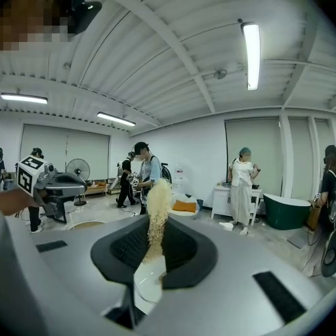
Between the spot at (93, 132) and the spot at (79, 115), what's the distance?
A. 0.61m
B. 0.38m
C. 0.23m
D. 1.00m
D. 1.00m
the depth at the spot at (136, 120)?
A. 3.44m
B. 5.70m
A. 3.44m
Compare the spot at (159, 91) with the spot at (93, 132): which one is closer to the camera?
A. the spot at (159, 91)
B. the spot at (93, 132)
A. the spot at (159, 91)
